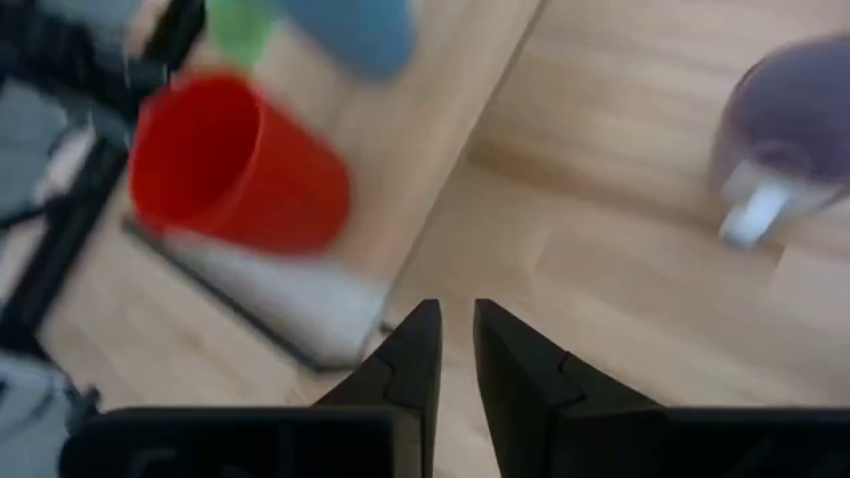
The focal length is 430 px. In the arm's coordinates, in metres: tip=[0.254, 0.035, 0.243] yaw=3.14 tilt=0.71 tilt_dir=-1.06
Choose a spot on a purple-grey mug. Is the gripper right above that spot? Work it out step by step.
Purple-grey mug: at (786, 128)
Where the gripper would land: (563, 340)
Offset right in the picture ≈ 0.152 m
Offset up in the picture ≈ 0.129 m
Picture right, in the arm's axes = (cos(yaw), sin(yaw)) = (cos(3.14), sin(3.14)) = (-1.000, 0.002)
Picture up, in the arm's axes = (-sin(yaw), cos(yaw)) = (-0.002, -1.000)
Move = offset right × picture right + offset up × picture up = 0.152 × (-1.000, 0.002) + 0.129 × (-0.002, -1.000) = (-0.152, -0.129) m
Target = tip + move = (0.254, 0.035) + (-0.152, -0.129) = (0.102, -0.094) m
Distance to move = √((-0.152)² + (-0.129)²) = 0.199 m
Lined up (within 0.02 m)? 0.199 ≥ 0.02, so no
